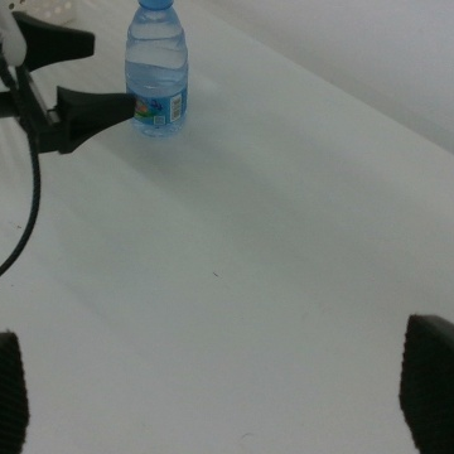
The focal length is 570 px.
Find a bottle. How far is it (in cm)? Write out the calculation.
Location: (157, 69)
Edges: (125, 68), (188, 68)
Span in the image = 188 - 125 = 63 px
Actual span ≈ 6.2 cm
Depth = focal length · actual span / span in the image = 570 · 6.2 / 63 = 56.1 cm
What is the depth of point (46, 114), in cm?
42.8
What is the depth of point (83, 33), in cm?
53.3
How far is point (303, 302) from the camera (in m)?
0.509
